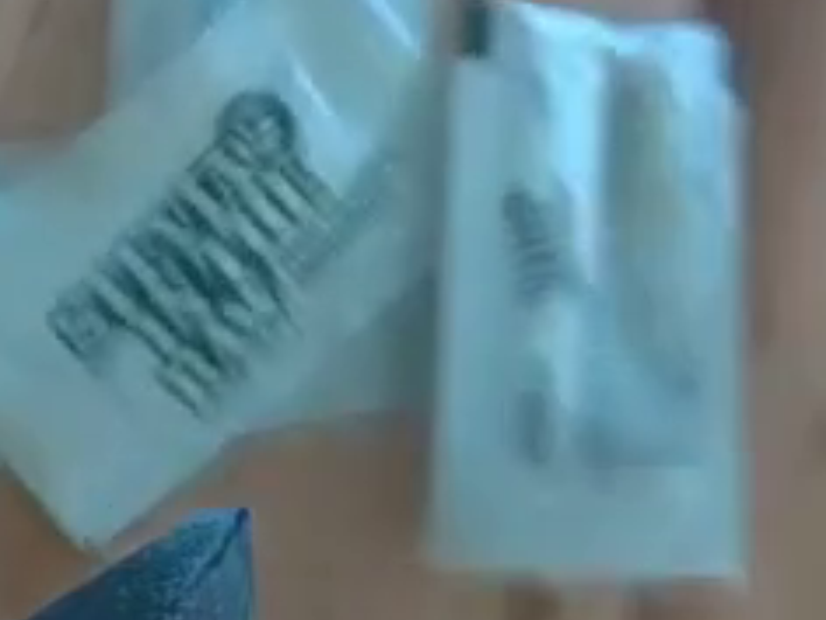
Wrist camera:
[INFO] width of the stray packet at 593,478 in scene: 3.4 centimeters
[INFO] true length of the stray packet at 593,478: 6.4 centimeters
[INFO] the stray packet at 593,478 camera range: 12.9 centimeters
